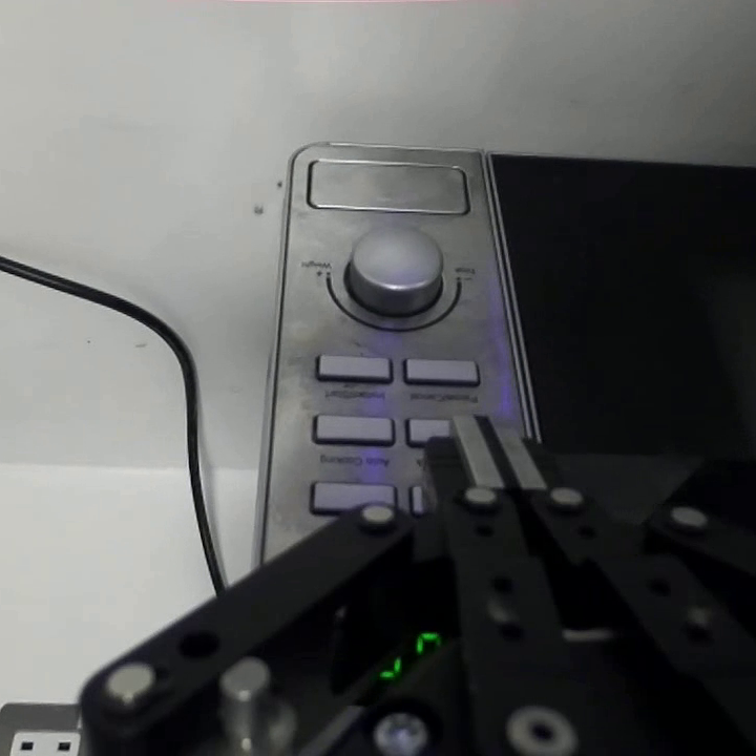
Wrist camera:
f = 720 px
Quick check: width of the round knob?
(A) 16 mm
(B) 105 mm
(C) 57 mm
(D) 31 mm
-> (D) 31 mm
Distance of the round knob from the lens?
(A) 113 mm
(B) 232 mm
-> (B) 232 mm
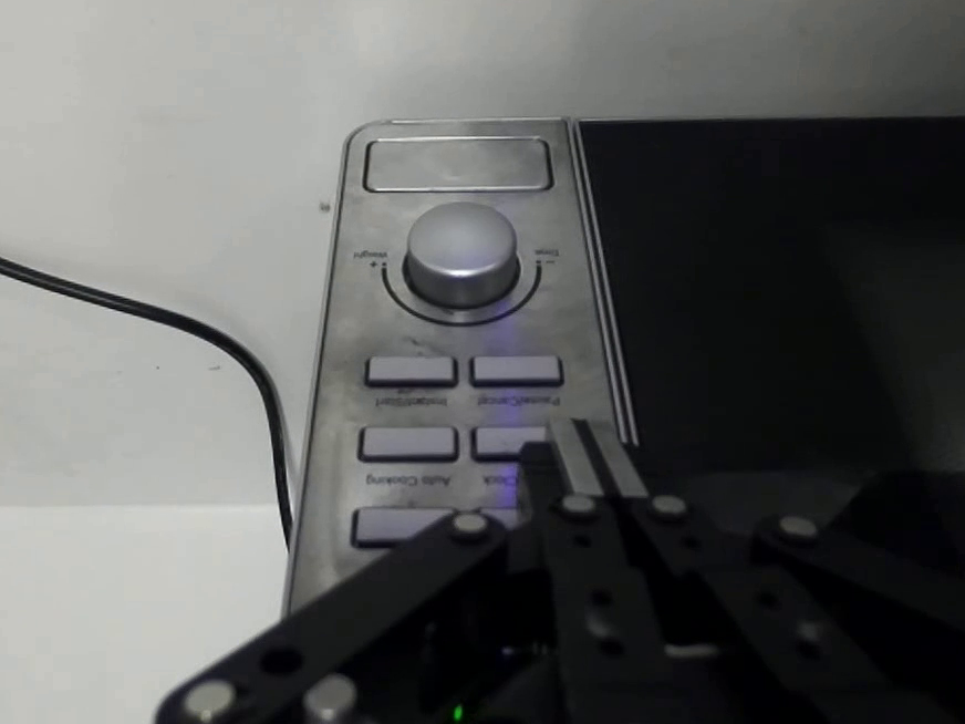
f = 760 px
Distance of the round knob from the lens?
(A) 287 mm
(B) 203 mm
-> (B) 203 mm
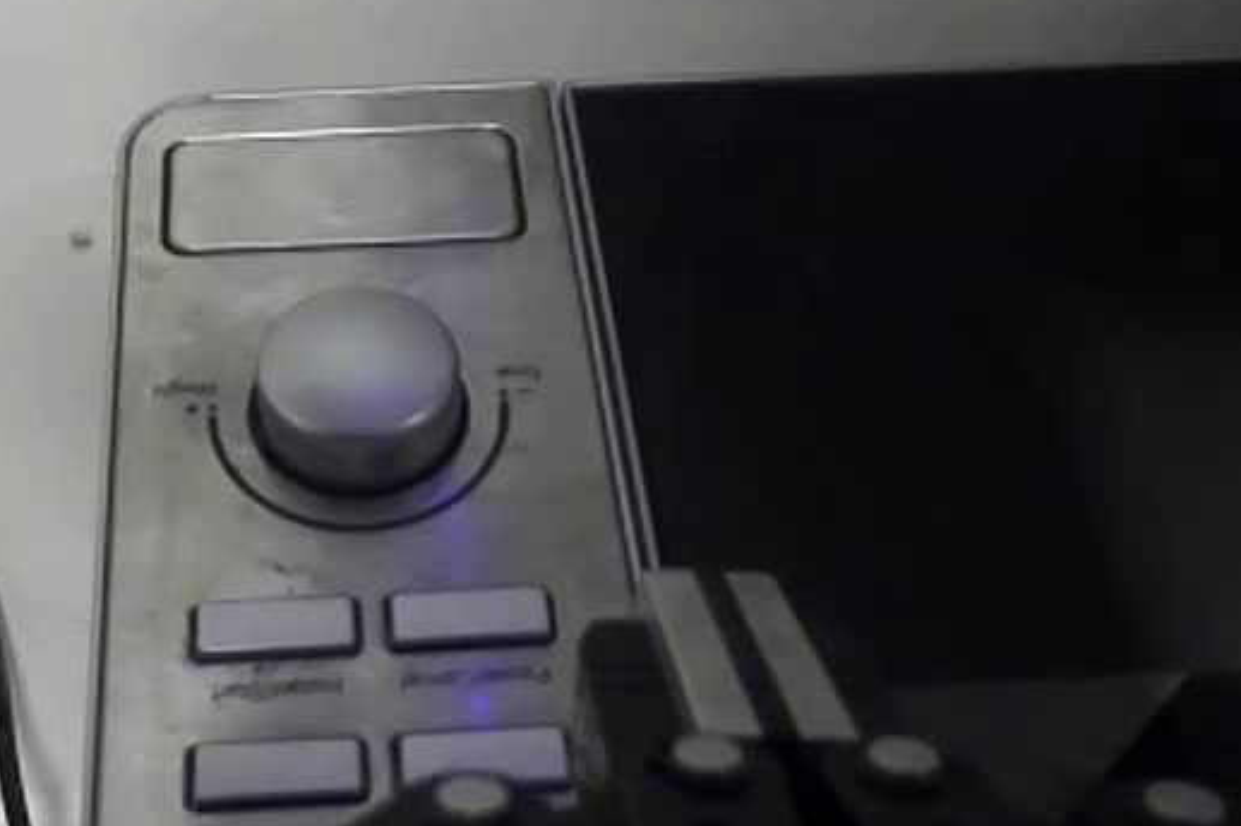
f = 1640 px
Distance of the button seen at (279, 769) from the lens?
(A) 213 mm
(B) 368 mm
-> (A) 213 mm
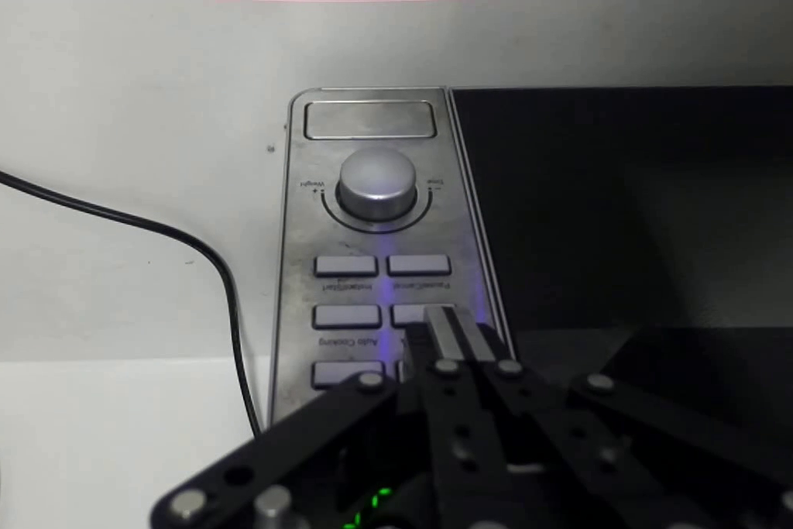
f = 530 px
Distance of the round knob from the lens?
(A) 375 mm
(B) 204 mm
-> (B) 204 mm
